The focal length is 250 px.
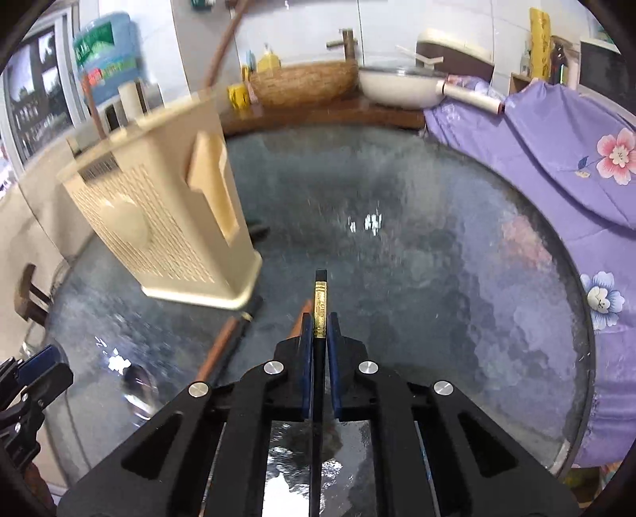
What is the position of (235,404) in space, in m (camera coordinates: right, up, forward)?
(-0.024, -0.043, 0.059)

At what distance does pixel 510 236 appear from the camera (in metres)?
0.213

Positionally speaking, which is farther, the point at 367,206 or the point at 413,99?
the point at 413,99

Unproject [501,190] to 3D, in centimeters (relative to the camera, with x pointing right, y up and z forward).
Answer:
(27.1, 9.8, 27.7)

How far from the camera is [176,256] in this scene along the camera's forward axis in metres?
0.154

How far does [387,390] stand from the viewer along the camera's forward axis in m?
0.066

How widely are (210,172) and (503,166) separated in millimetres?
618

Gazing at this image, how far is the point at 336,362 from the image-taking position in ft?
0.269

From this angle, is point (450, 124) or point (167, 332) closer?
point (167, 332)

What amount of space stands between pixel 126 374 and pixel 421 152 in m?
0.502

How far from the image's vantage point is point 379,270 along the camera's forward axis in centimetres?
20.6

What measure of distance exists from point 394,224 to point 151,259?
0.228 metres

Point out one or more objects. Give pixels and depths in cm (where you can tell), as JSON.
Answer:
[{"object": "purple flowered cloth", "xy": [557, 158]}, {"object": "cream perforated utensil holder", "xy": [167, 222], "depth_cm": 12.6}, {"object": "wooden counter", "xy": [318, 115], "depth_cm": 61.8}]

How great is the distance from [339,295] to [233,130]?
74.7cm

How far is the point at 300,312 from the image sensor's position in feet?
0.598

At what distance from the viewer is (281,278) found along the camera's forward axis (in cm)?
21.1

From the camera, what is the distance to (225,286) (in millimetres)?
177

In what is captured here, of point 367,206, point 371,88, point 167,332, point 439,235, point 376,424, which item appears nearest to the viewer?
point 376,424
